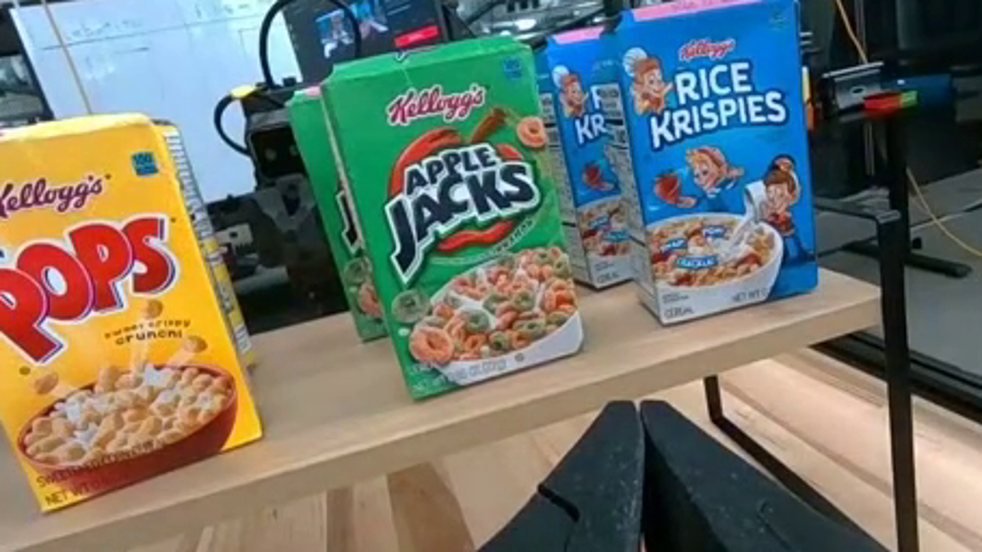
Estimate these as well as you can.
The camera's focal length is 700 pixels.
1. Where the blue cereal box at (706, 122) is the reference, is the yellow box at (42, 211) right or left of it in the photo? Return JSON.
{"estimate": "left"}
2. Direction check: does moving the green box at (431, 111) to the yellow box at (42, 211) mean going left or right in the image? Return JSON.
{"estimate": "left"}
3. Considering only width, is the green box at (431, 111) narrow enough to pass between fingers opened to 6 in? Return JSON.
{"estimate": true}
